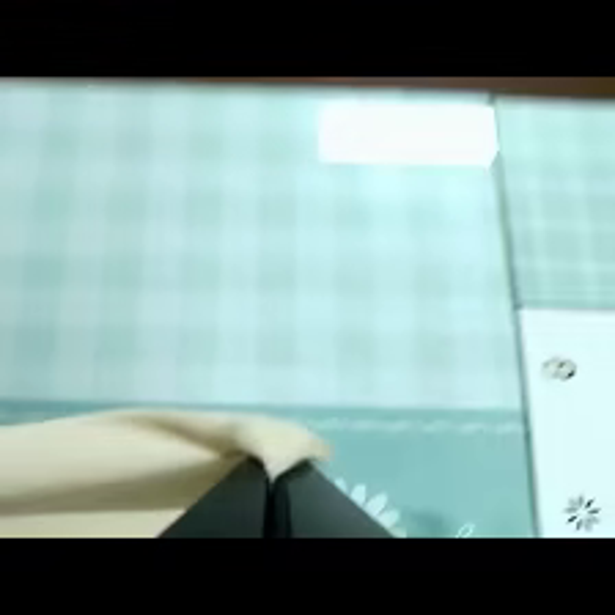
What's the depth to the spot at (492, 207)? Roughly is fine. Write numbers in words.
Six hundred eighty-two millimetres.
The spot at (492, 207) from the spot at (201, 113), distance? Roughly is fine. Write numbers in words.
Three hundred thirty-seven millimetres.
How far off is the spot at (509, 240) from whoever took this picture? Roughly is fine. Write numbers in words.
Six hundred seventy-two millimetres.
Find the distance between the spot at (377, 333) and the camera. Roughly is fine. Write numbers in words.
Six hundred thirty-seven millimetres.
